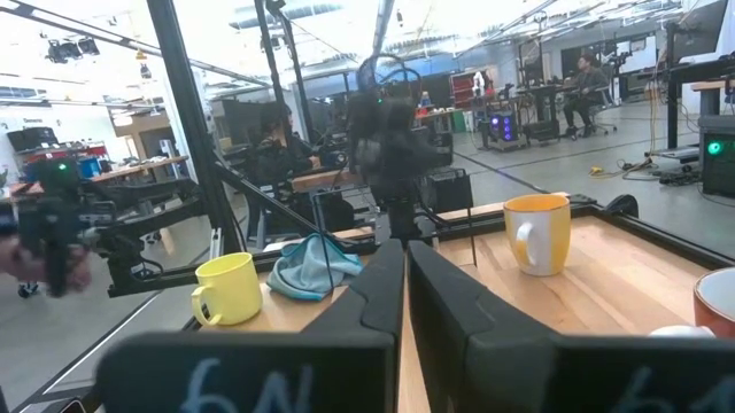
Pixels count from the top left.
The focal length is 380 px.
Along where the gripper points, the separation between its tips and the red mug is 122 millimetres.
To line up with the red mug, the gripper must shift right.
